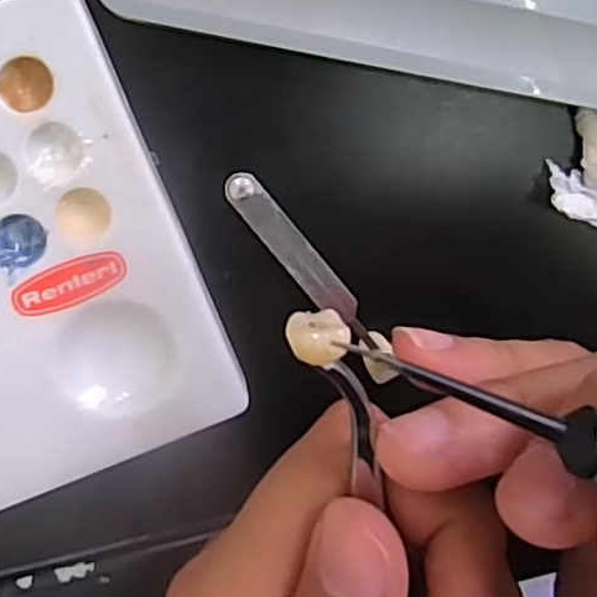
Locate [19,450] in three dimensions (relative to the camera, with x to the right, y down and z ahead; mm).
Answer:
(-57, 30, 144)

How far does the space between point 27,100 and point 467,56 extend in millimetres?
86

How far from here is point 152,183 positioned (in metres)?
0.132

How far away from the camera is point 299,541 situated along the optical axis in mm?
125

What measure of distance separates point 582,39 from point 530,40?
10mm

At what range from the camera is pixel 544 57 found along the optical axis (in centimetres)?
13.8

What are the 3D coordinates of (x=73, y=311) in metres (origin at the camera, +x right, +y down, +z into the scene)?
(-0.045, 0.002, 0.138)

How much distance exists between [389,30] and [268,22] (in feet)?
0.079

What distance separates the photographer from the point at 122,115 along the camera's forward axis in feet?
0.414

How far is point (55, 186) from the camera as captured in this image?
129mm

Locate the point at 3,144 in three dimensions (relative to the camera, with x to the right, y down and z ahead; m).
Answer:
(-0.056, -0.029, 0.125)

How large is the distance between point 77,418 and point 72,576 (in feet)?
0.143

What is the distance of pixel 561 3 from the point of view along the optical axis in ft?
0.439

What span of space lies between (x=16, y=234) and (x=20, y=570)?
0.079 metres

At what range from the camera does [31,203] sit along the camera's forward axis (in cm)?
12.9

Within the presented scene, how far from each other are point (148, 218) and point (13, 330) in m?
0.035

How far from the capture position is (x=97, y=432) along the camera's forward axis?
14.6 cm

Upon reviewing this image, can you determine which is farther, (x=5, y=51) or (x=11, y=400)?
(x=11, y=400)

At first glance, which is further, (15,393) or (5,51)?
(15,393)

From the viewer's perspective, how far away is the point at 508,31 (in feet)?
0.443
